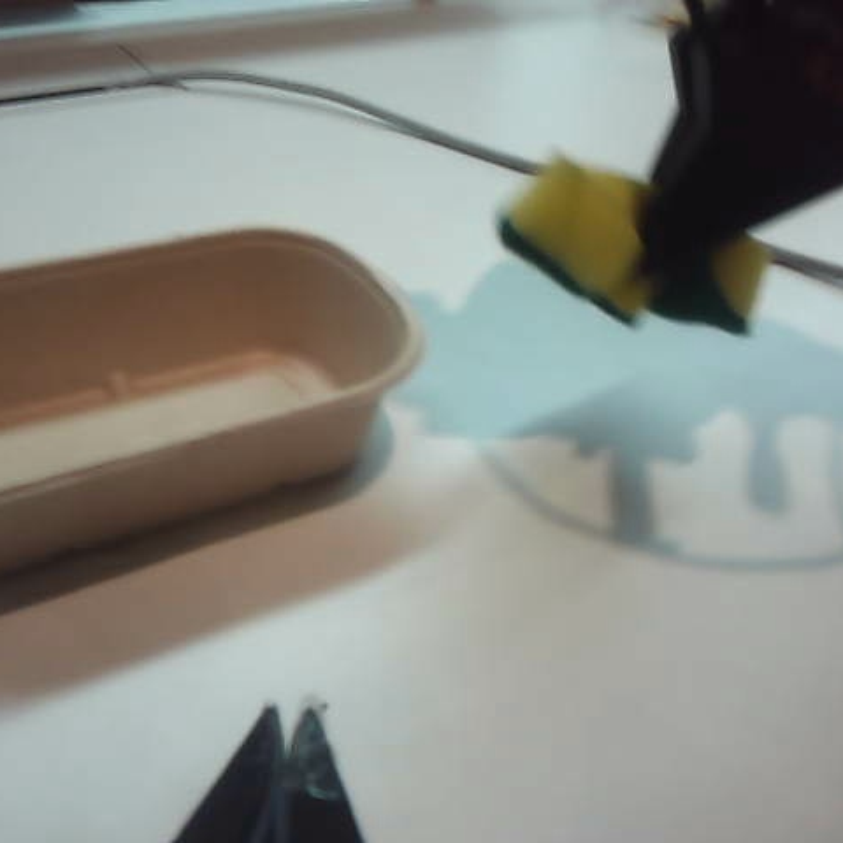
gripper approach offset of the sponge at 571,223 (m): 0.19
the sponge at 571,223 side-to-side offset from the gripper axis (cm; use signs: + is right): 7
